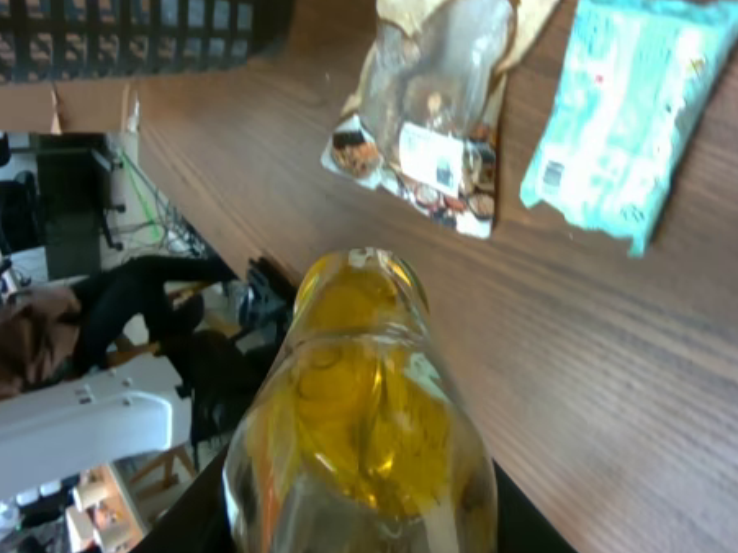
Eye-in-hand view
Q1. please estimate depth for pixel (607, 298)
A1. about 0.313 m

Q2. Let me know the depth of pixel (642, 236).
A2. about 0.276 m

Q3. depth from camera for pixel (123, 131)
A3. about 0.878 m

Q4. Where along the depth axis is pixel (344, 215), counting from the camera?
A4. about 0.493 m

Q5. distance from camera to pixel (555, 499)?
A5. about 0.369 m

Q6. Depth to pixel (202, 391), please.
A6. about 0.420 m

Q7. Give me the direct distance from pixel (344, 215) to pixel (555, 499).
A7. about 0.291 m

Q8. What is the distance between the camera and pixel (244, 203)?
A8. about 0.640 m

